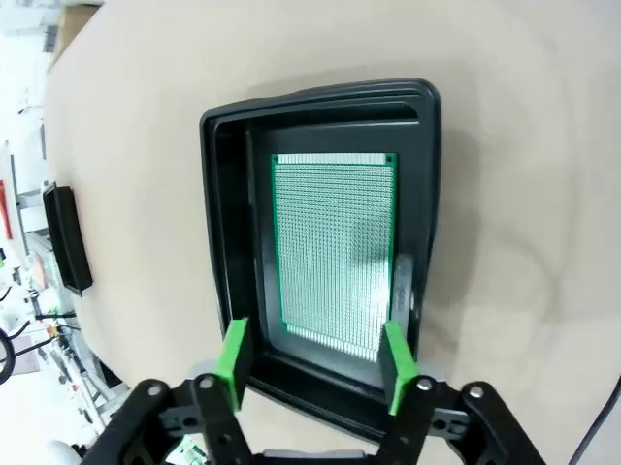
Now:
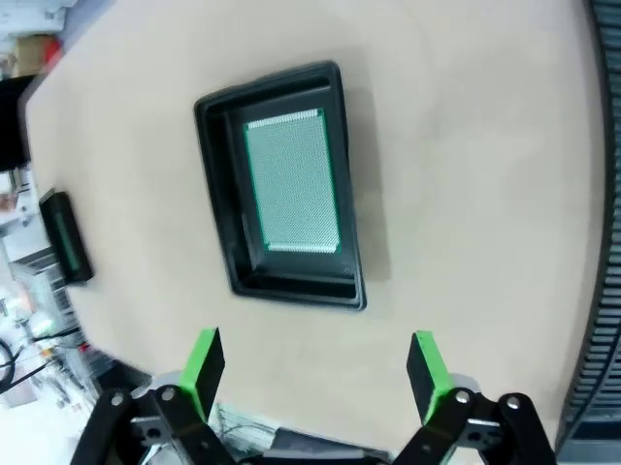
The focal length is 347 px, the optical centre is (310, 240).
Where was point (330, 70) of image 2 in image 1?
[422, 96]
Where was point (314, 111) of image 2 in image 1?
[381, 157]
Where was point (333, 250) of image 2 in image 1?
[372, 358]
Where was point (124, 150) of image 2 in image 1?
[127, 155]
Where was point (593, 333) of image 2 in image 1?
out of view
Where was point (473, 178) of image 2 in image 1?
[596, 304]
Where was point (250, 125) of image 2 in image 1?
[281, 158]
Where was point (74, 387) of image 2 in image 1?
[75, 368]
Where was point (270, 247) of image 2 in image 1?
[287, 328]
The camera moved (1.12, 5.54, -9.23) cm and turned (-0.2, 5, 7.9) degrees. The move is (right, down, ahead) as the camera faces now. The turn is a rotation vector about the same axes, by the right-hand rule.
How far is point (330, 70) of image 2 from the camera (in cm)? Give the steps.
Match in image 1: (422, 96)
Lens distortion: too large to triangulate
Depth by eye ≈ 21.7 cm
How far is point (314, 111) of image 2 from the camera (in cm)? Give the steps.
Match in image 1: (381, 157)
Lens distortion: too large to triangulate
Depth by eye ≈ 26.3 cm
